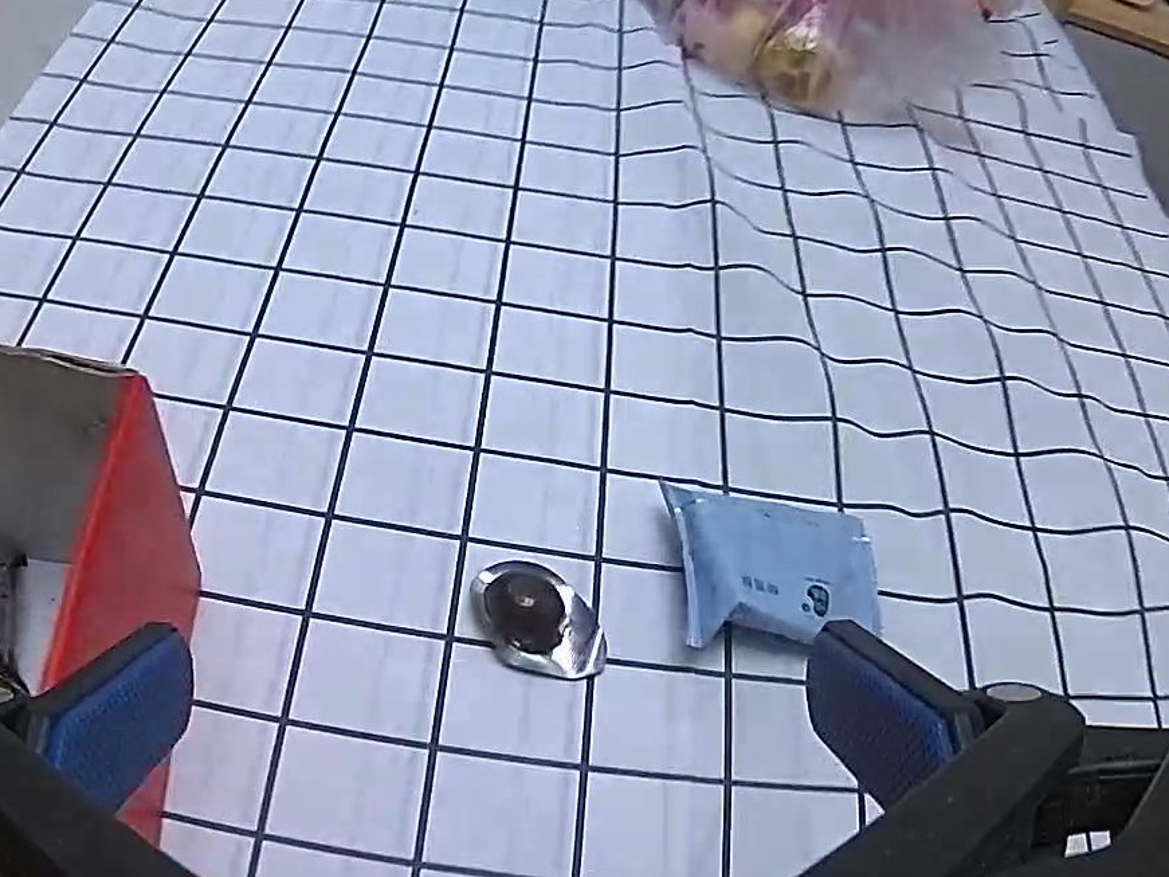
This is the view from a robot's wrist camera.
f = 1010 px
Could you figure out which of the checked tablecloth at x=513, y=250 and the blue packet at x=775, y=579 is farther away?
the checked tablecloth
The foil-cupped chocolate at x=538, y=619 or the red box at x=130, y=519, farther from camera?
the foil-cupped chocolate
How much length does the foil-cupped chocolate at x=538, y=619 have?
50 millimeters
